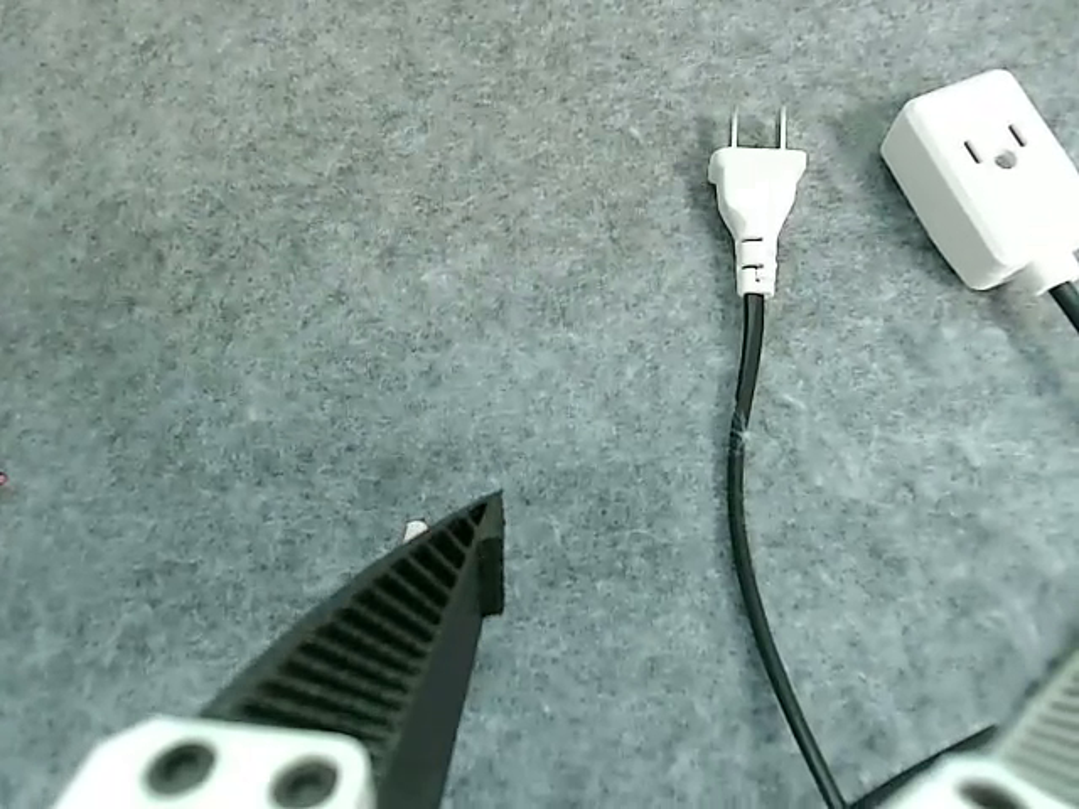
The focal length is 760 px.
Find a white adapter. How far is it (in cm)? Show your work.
Location: (983, 172)
Edge pixels: (935, 91), (1054, 285)
Span in pixels = sqrt((1054 - 935)^2 + (285 - 91)^2) = 228 px
Actual span: about 5.5 cm
Depth = focal length * actual span / span in pixels = 760 * 5.5 / 228 = 18.3 cm
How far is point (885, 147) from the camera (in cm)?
19.9
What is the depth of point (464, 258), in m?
0.205
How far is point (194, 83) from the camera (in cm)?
22.4
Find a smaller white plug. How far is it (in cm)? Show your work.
Location: (754, 181)
Edge pixels: (716, 190), (792, 208)
Span in pixels = sqrt((792 - 716)^2 + (208 - 190)^2) = 78 px
Actual span: about 2.0 cm
Depth = focal length * actual span / span in pixels = 760 * 2.0 / 78 = 19.5 cm
